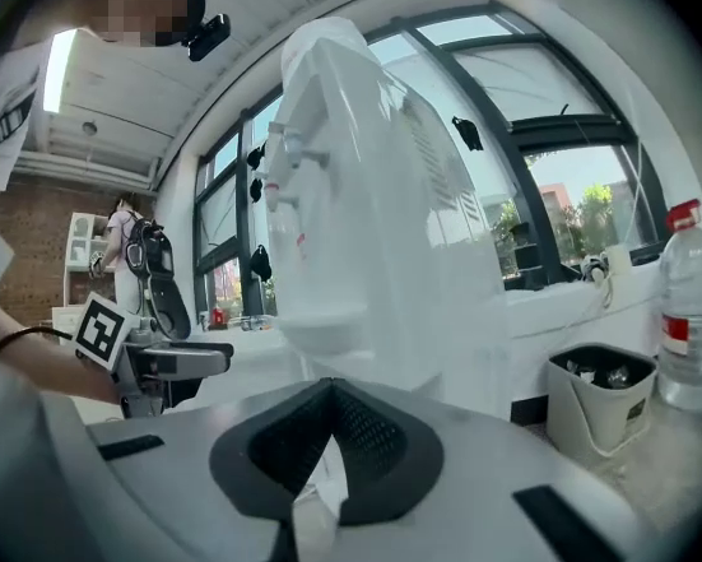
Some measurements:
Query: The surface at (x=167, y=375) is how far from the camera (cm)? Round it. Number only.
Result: 13
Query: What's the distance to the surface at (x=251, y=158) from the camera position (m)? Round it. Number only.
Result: 1.40
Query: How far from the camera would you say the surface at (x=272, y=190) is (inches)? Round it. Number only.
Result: 12
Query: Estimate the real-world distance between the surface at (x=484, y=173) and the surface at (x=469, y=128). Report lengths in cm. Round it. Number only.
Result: 26
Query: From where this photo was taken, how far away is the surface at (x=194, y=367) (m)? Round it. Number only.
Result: 0.15
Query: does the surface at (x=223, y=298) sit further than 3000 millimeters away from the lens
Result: No.
